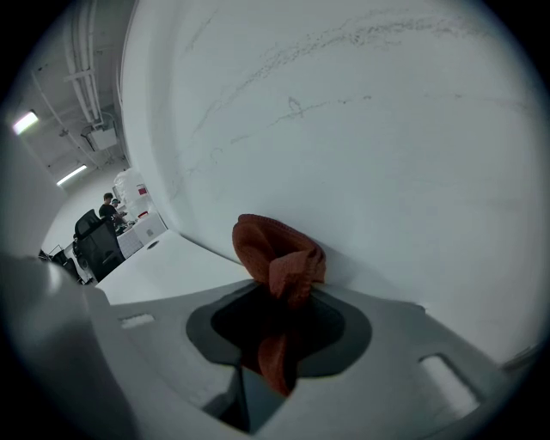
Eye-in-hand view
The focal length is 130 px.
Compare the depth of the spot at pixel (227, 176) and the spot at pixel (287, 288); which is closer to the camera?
spot at pixel (287, 288)
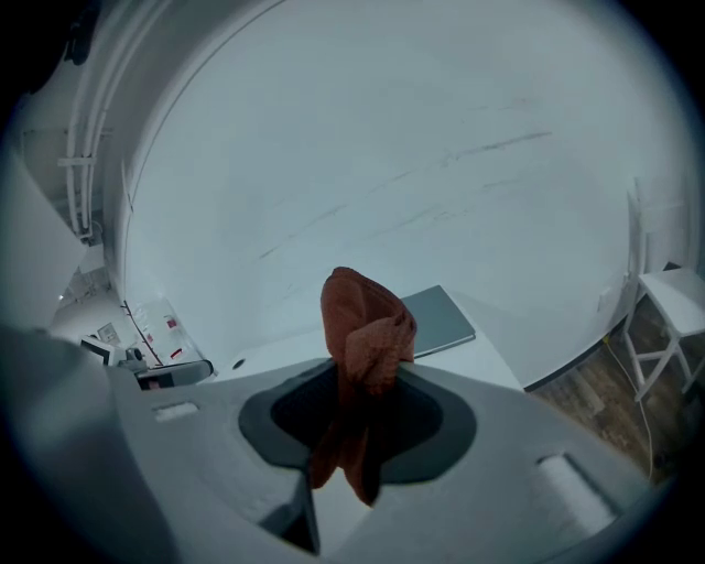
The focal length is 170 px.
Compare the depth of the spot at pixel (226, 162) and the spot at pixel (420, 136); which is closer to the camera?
spot at pixel (420, 136)
